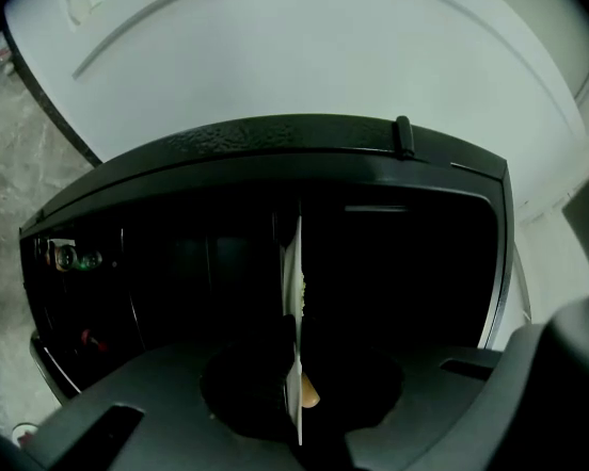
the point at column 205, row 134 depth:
7 cm
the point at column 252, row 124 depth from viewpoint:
7 cm
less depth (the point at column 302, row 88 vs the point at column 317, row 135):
the point at column 317, row 135
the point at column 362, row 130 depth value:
7 cm
